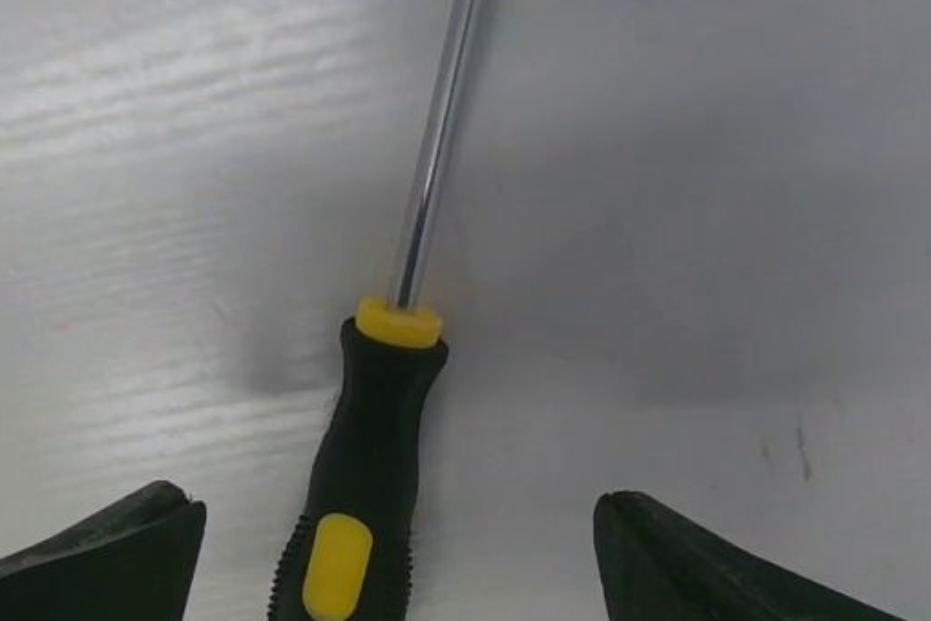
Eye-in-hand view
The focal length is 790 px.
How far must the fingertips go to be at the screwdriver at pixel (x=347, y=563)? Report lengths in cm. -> My estimate: 2.3 centimeters.
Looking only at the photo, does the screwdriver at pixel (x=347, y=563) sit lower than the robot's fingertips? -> Yes.
